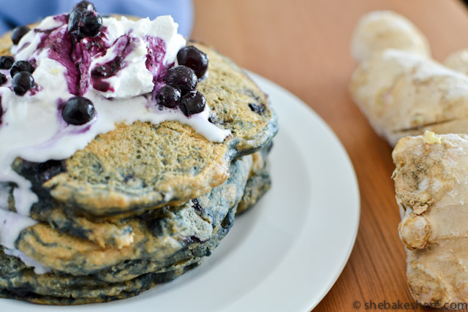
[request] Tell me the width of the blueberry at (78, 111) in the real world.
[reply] approx. 0.010 m
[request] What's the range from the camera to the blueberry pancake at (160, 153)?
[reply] approx. 0.238 m
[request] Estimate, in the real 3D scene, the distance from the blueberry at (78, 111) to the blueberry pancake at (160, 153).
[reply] approx. 0.030 m
